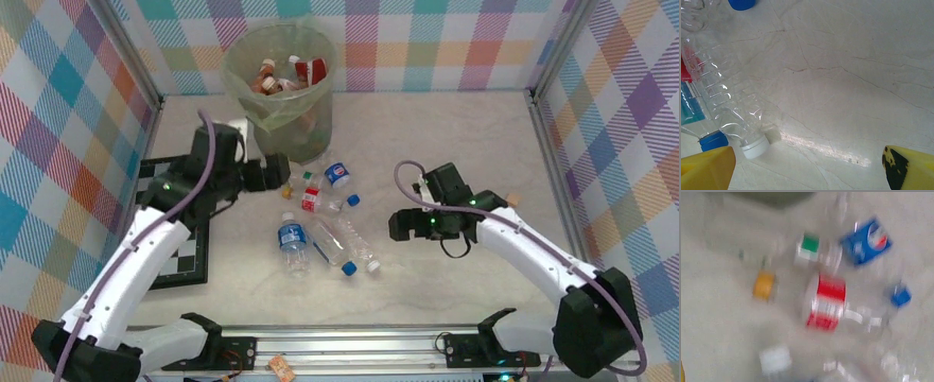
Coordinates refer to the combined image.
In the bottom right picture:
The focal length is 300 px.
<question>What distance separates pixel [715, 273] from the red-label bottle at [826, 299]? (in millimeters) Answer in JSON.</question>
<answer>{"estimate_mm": 134}</answer>
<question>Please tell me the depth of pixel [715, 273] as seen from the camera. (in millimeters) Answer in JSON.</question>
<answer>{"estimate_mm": 351}</answer>
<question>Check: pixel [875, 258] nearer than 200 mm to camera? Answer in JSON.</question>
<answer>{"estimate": false}</answer>
